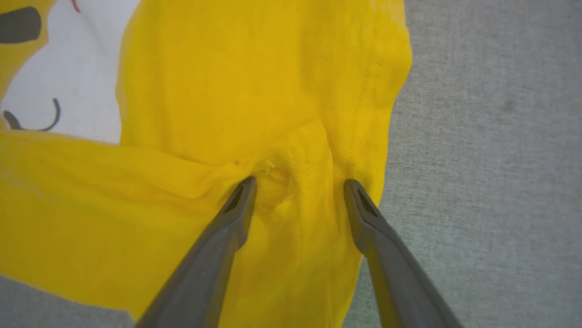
Tell me how far it is between the point at x=239, y=284 and the garment seen at x=227, y=91.
Answer:
89 millimetres
I'd like the distance from the camera to the point at x=417, y=64.
Answer:
109 millimetres
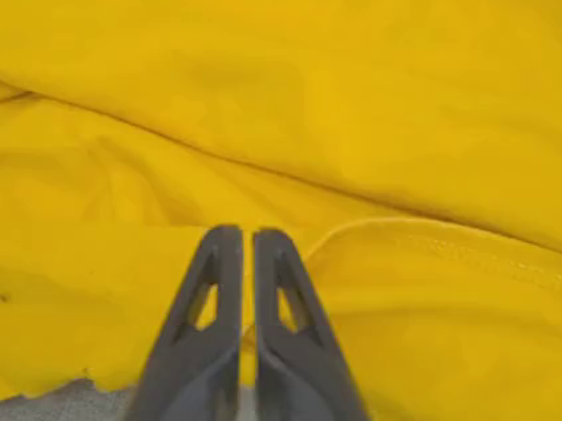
Tell me how far it is between the garment seen at x=370, y=3 and the point at x=53, y=335.
Answer:
146 millimetres
I'd like the distance from the camera to the garment seen at x=370, y=3.
Answer:
221 millimetres
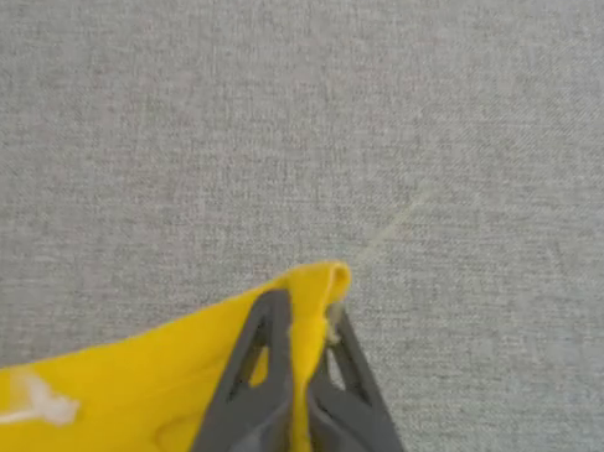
Tell me how far it is between the white tag seen at x=13, y=414 and the point at x=225, y=280.
Answer:
57 millimetres
I'd like the distance from the camera to the white tag seen at x=13, y=414.
Answer:
133 millimetres
